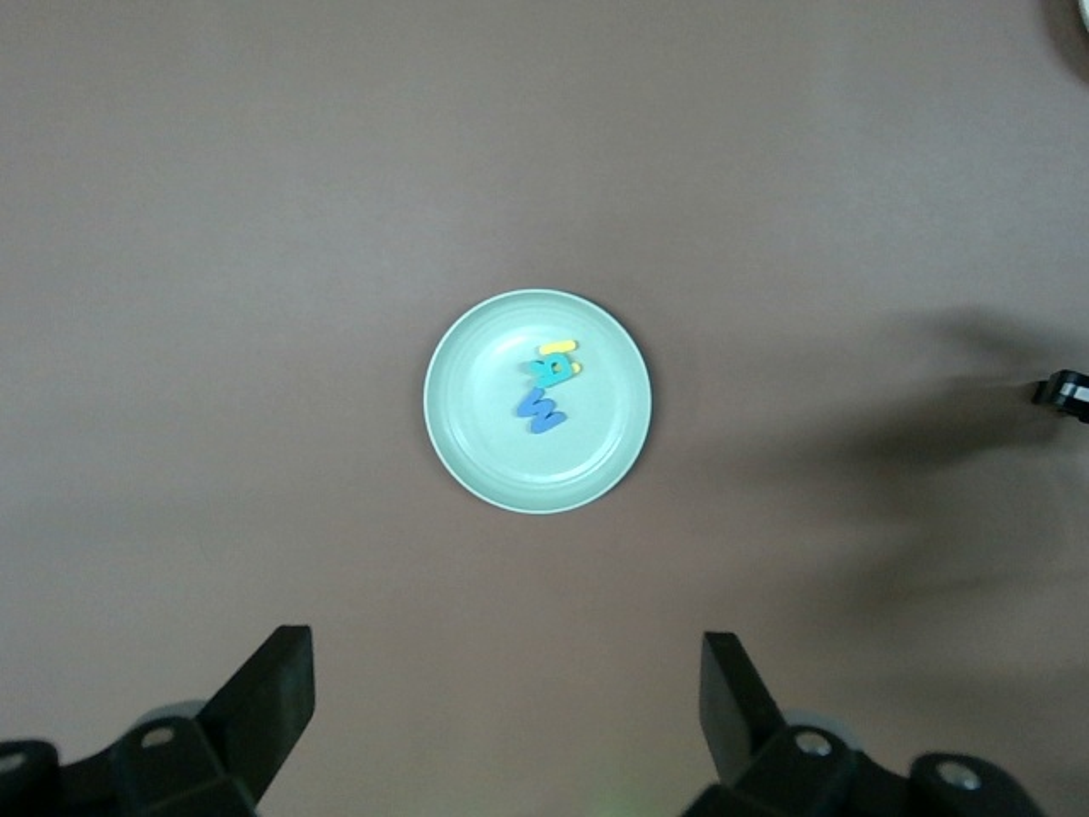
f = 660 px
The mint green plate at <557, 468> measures 20 centimetres across.
